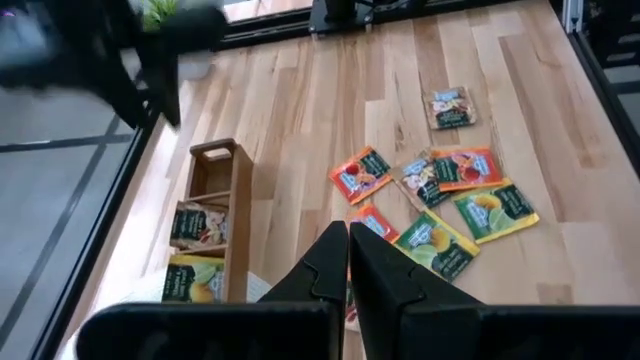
If someone behind the camera can't find the orange packet @ column 361, row 175, should I say check to the left or right of the green-yellow packet @ column 496, row 210?
A. right
B. left
B
Which side of the orange packet @ column 361, row 175 would I tap, right or left as seen in the image, to move it closer to the green-yellow packet @ column 496, row 210?
A. left
B. right
A
